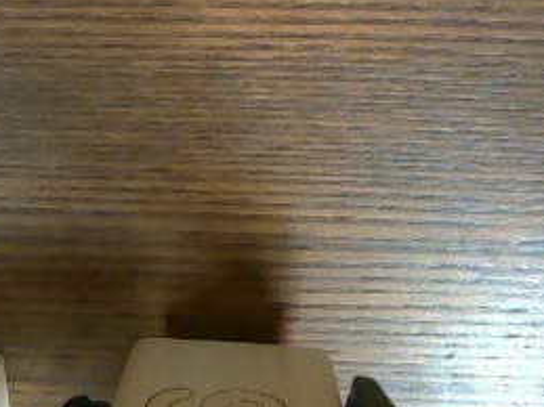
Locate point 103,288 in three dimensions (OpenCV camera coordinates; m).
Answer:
(-0.027, 0.013, 0.107)

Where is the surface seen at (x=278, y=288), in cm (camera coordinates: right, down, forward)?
(0.1, 1.3, 10.9)

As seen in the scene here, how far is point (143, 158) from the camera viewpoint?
0.100m

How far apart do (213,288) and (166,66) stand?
3.6 cm

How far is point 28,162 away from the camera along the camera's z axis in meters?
0.099

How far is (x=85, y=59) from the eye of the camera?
0.310ft

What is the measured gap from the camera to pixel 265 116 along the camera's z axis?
10.0 centimetres

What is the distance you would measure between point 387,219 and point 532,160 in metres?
0.023

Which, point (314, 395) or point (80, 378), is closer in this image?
point (314, 395)

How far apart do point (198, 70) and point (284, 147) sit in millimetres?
17

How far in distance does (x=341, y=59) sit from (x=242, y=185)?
0.076ft

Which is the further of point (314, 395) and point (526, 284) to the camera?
point (526, 284)

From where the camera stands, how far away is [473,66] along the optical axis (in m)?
0.100

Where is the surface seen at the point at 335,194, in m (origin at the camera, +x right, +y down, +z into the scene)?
(0.009, -0.001, 0.105)

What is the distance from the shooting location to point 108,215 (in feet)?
0.336

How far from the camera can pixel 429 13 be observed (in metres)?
0.097

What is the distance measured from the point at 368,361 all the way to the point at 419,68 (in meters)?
0.049

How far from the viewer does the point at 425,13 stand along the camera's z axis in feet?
0.318

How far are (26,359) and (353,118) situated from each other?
66mm

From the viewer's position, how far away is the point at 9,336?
10.8 centimetres
